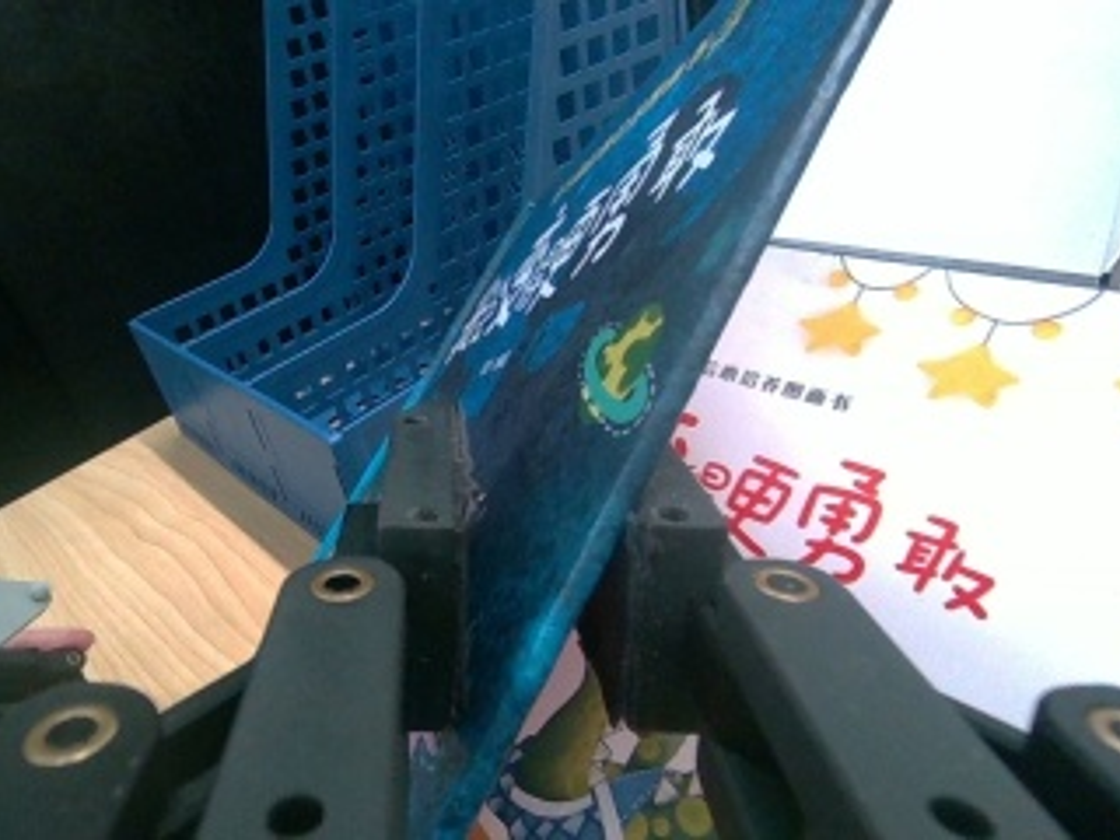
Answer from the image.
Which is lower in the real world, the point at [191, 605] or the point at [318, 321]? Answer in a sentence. It's the point at [191, 605].
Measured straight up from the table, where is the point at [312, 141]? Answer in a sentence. It's 14.7 centimetres up.
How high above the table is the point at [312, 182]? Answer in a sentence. Its height is 12.1 centimetres.
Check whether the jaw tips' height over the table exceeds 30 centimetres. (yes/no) no
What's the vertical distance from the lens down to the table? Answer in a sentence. It's 25.3 centimetres up.
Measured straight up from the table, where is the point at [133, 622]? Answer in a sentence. Its height is 0.0 centimetres.
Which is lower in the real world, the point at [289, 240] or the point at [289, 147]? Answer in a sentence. The point at [289, 240] is lower.
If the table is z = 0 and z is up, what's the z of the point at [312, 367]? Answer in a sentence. Its height is 7.6 centimetres.
